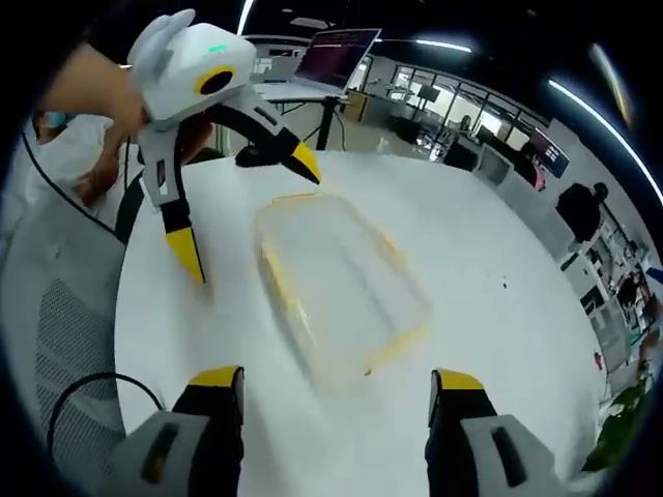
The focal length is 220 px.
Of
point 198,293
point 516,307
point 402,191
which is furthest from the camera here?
point 402,191

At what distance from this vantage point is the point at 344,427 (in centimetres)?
15.1

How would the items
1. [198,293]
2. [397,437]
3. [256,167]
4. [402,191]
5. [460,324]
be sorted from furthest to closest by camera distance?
[402,191] → [256,167] → [460,324] → [198,293] → [397,437]

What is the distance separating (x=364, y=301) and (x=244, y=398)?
0.527 feet

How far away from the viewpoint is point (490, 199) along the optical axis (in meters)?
0.653

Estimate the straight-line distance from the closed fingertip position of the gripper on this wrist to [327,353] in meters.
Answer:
0.075

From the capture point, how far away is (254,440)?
0.127m

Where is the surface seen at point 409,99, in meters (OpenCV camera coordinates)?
(1.608, -3.465, 3.397)

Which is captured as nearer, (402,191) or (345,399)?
(345,399)

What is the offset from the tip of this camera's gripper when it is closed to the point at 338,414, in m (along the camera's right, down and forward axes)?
(-0.007, 0.075, 0.030)

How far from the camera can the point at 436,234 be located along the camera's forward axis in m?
0.368

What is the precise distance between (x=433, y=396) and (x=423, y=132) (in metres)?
4.635

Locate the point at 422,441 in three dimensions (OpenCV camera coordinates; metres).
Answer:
(0.086, 0.170, 0.145)

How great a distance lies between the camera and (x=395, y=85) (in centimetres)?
329.1

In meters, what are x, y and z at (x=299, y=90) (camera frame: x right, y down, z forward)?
(-0.089, -0.471, 0.445)

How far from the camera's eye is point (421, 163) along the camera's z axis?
2.134 feet

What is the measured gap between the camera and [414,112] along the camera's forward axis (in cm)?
337.9

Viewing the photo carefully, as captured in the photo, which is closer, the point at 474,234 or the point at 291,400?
the point at 291,400

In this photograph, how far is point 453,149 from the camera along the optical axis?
2.875 metres

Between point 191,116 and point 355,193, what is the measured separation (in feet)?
1.049

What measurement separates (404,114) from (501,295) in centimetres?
463.5

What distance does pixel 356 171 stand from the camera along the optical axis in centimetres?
46.6

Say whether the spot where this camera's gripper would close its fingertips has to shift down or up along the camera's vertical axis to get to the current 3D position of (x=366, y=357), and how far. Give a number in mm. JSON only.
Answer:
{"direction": "down", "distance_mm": 36}

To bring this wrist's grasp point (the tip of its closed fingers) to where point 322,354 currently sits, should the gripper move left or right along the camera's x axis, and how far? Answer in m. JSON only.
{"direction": "left", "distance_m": 0.021}

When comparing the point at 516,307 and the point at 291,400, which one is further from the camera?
the point at 516,307

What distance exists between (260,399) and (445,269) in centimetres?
30.5

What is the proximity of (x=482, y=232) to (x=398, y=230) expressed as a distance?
0.880ft
